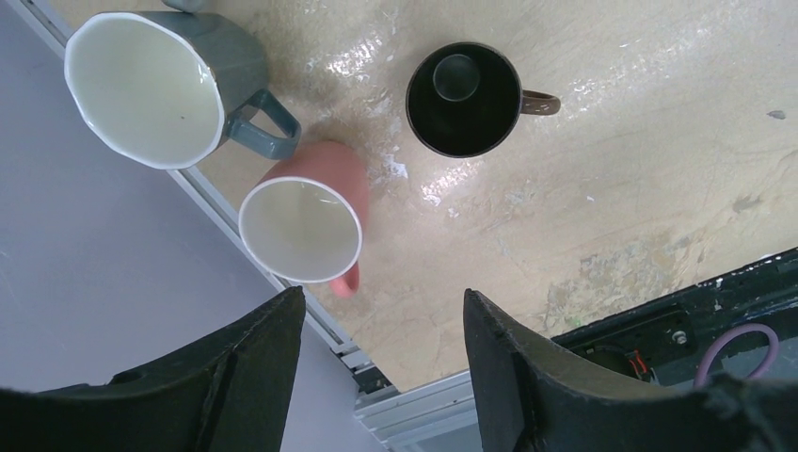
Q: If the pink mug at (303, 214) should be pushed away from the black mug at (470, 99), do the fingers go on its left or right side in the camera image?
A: Right.
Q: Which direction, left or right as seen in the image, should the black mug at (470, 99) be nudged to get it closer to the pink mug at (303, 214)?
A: Left.
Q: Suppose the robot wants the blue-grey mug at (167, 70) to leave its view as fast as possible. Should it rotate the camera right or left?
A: Right.
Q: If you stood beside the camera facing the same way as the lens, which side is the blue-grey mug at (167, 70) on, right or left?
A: Left.
